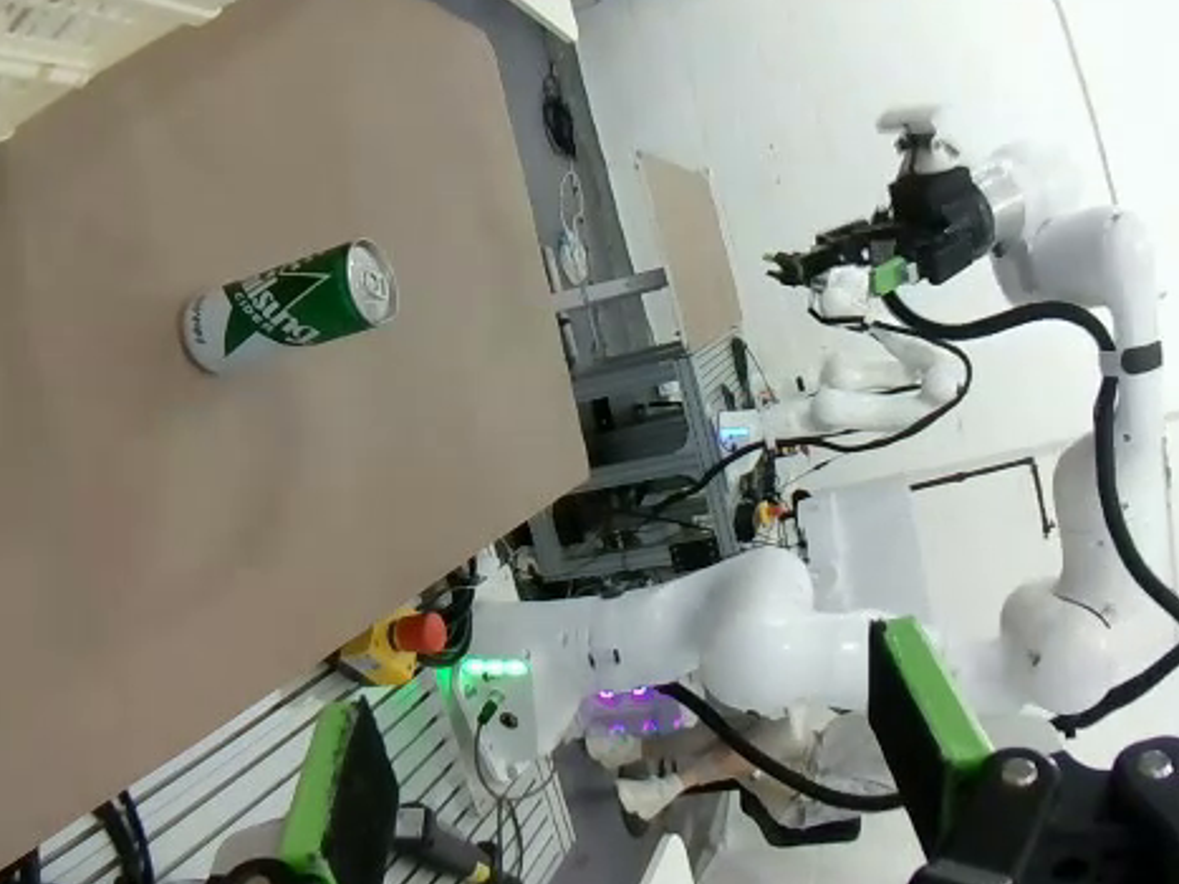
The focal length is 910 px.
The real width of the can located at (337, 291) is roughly 0.045 m.
